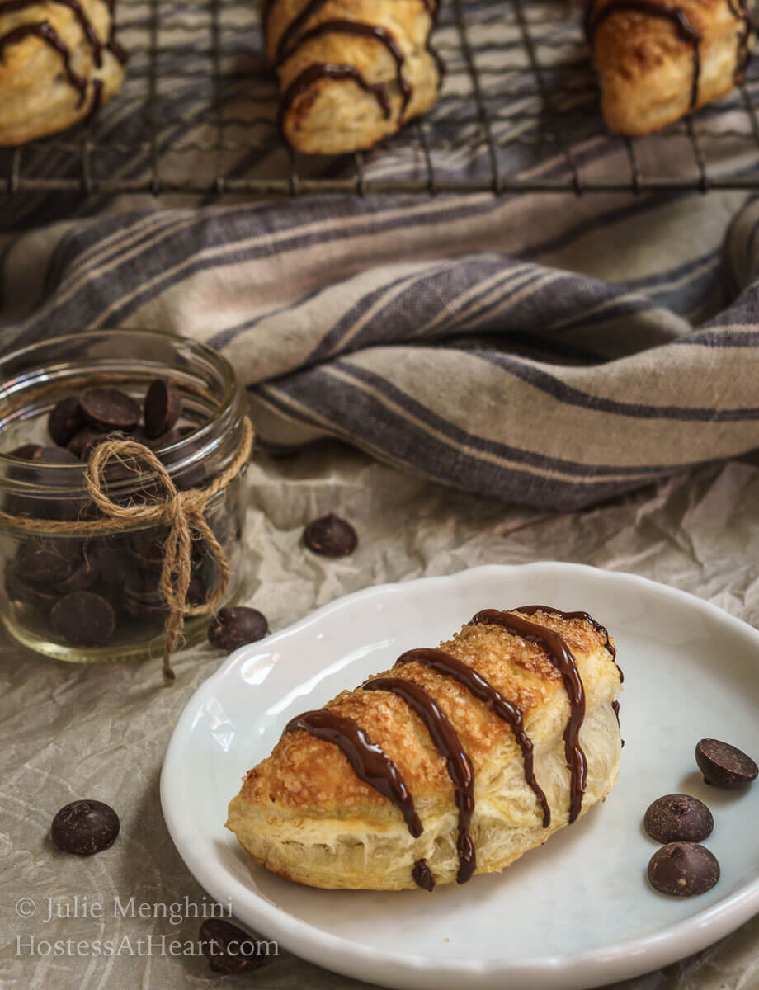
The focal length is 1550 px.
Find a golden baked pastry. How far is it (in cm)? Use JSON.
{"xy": [443, 757], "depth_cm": 37.4}
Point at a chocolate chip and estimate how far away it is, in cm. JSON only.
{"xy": [683, 869], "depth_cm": 37.3}
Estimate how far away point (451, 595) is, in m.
0.46
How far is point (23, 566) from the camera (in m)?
0.46
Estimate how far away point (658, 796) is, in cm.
40.4
